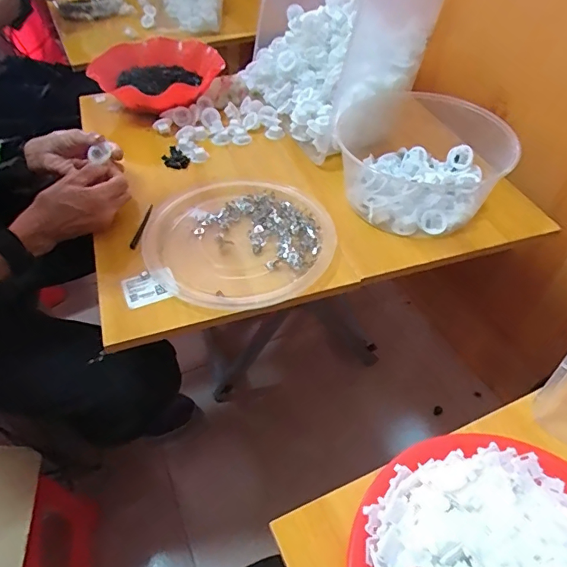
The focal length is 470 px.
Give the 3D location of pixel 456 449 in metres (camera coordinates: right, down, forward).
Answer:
(0.146, 0.140, 0.396)

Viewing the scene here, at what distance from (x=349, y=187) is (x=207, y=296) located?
10.60 inches

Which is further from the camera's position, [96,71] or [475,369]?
[475,369]

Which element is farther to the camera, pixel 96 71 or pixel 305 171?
pixel 96 71

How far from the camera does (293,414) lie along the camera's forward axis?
1.021 m

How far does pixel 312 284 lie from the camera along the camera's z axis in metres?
0.549

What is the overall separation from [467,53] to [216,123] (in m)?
0.451

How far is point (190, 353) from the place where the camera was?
3.381 ft

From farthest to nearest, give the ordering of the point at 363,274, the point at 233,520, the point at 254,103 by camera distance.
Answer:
the point at 233,520
the point at 254,103
the point at 363,274

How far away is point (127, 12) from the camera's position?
1265 mm

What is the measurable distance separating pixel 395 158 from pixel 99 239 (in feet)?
1.428

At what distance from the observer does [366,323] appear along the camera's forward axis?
3.748ft

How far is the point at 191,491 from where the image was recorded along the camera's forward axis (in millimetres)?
924

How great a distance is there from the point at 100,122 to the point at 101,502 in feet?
2.319

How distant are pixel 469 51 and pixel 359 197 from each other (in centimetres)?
38.4

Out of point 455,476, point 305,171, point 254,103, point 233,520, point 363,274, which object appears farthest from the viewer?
point 233,520

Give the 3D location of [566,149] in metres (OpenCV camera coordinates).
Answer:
(0.411, -0.194, 0.683)

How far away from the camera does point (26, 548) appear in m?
0.571

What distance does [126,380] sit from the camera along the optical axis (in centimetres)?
59.1

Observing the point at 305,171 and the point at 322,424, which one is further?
the point at 322,424

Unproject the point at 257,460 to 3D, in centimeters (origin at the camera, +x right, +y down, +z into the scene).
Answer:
(-5.4, 36.9, 98.1)

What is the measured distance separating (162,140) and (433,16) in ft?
1.480

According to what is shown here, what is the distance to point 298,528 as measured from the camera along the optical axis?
1.249 feet
